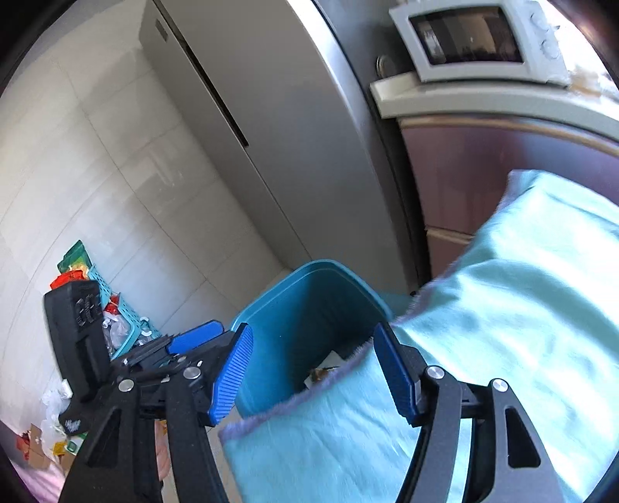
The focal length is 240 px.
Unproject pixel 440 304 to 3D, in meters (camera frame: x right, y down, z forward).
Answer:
(0.094, 0.027, 0.154)

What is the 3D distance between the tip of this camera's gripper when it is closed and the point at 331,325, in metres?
0.288

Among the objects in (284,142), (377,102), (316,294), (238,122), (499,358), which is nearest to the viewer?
(499,358)

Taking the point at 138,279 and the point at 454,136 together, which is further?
the point at 138,279

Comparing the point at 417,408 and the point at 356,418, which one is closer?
the point at 417,408

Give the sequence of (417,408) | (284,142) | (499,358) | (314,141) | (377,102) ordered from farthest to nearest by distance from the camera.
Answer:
(284,142) → (314,141) → (377,102) → (499,358) → (417,408)

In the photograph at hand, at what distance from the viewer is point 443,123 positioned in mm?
369

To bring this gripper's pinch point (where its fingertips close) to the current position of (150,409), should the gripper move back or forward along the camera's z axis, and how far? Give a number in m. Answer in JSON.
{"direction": "back", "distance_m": 0.070}

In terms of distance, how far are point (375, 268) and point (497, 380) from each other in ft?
2.503

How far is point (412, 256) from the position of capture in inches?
27.93

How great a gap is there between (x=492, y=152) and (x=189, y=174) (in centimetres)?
126.3

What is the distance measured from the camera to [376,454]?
0.335 feet

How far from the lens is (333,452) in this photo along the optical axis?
0.113m

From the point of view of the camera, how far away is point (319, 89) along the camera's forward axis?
0.407 meters

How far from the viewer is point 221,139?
85.0 centimetres

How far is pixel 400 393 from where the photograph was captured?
0.076 m

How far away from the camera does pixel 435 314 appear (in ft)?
0.488

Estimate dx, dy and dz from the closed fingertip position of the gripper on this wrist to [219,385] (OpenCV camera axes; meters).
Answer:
(-0.034, 0.006, -0.055)

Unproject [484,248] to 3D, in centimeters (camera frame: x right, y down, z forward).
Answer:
(14.5, -1.7, 16.0)

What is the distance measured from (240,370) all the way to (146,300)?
4.247 feet

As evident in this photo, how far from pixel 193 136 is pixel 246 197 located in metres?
0.471

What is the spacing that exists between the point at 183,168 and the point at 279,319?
1.082 m

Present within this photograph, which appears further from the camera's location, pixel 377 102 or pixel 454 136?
pixel 377 102

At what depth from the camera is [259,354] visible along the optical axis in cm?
35.5

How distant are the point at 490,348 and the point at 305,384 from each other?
36.2 centimetres

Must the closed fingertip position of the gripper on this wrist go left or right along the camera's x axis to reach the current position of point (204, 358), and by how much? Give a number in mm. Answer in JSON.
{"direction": "left", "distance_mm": 46}

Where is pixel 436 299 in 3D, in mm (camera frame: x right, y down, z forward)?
(96, 24, 163)
